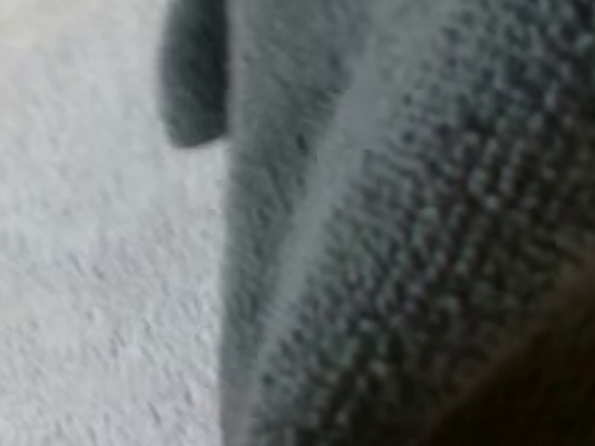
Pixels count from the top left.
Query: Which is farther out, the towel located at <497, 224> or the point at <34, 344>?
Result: point at <34, 344>
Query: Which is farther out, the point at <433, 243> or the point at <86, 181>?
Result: point at <86, 181>
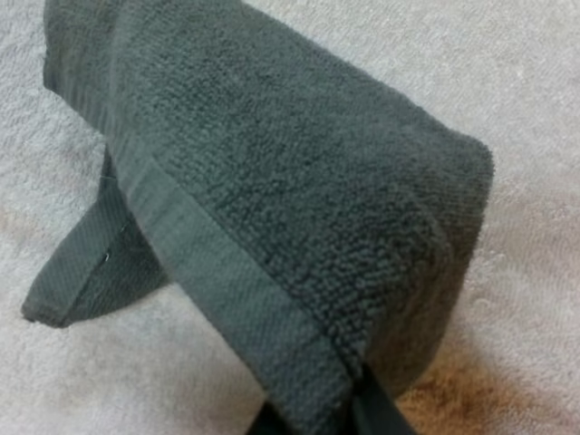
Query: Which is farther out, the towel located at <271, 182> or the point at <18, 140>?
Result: point at <18, 140>
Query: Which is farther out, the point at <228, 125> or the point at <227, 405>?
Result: point at <227, 405>
